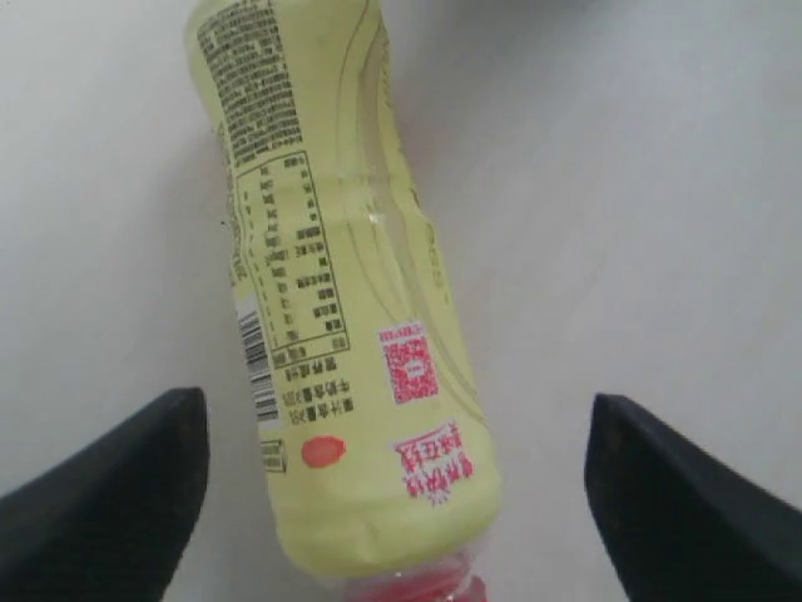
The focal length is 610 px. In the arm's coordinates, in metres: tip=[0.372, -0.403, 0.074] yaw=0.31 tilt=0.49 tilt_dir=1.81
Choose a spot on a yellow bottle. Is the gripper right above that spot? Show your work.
Yellow bottle: at (340, 315)
Spot straight below the gripper: (401, 422)
Gap right in the picture ≈ -0.015 m
Gap up in the picture ≈ 0.025 m
Picture right, in the arm's axes = (cos(yaw), sin(yaw)) = (cos(0.31), sin(0.31)) = (0.952, 0.305)
Picture up, in the arm's axes = (-sin(yaw), cos(yaw)) = (-0.305, 0.952)
Move = gap right × picture right + gap up × picture up = -0.015 × (0.952, 0.305) + 0.025 × (-0.305, 0.952) = (-0.022, 0.019) m
Goal = tip + move = (0.372, -0.403) + (-0.022, 0.019) = (0.350, -0.384) m
Distance to move = √((-0.022)² + 0.019²) = 0.029 m
Lined up (within 0.02 m)? 0.029 ≥ 0.02, so no
